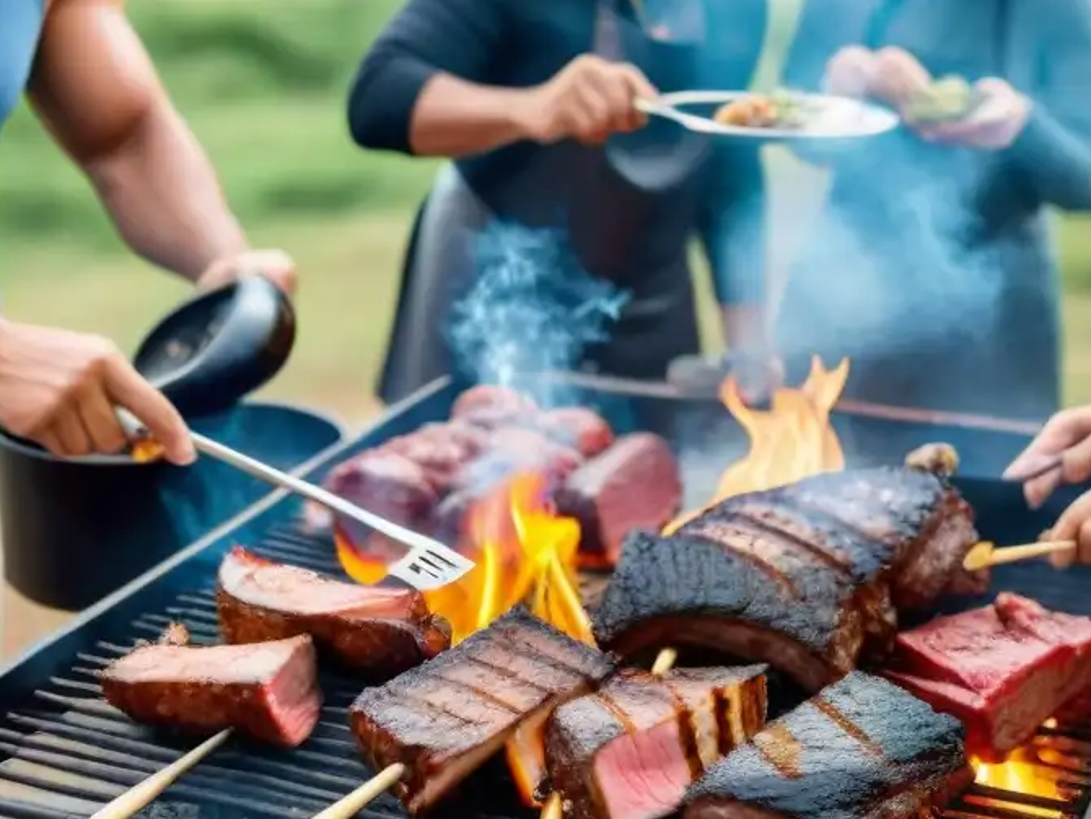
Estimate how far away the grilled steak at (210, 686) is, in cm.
263.7
